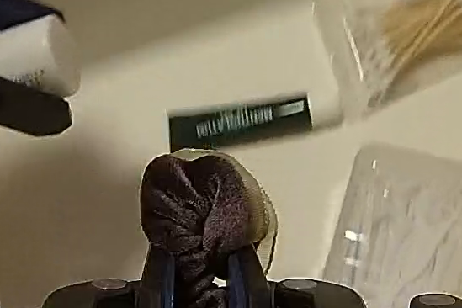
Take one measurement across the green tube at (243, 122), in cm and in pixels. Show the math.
True span ≈ 8.2 cm
Edge pixels: (169, 134), (336, 109)
Span in pixels = √((336 - 169)² + (134 - 109)²) = 169 px
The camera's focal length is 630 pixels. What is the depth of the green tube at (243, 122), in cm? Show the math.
Depth = focal length × true span / span in pixels = 630 × 8.2 / 169 = 30.6 cm
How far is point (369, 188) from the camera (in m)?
0.252
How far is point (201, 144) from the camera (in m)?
0.300
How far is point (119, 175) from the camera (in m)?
0.305
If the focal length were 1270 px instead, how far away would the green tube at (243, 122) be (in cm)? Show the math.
Depth = focal length × true span / span in pixels = 1270 × 8.2 / 169 = 61.6 cm
